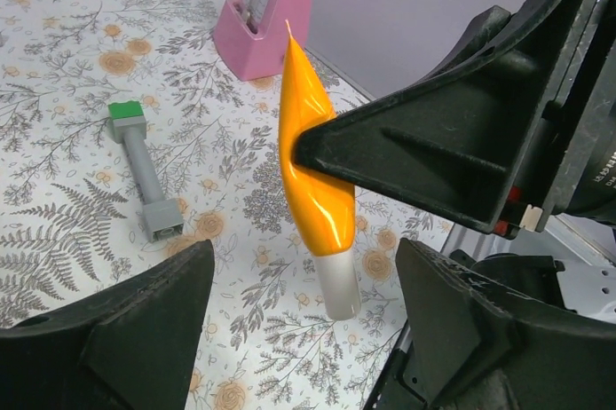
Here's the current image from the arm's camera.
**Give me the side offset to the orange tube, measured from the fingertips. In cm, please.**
right: 0.5 cm

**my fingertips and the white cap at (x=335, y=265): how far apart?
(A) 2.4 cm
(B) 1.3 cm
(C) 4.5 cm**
(B)

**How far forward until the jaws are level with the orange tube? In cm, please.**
1.6 cm

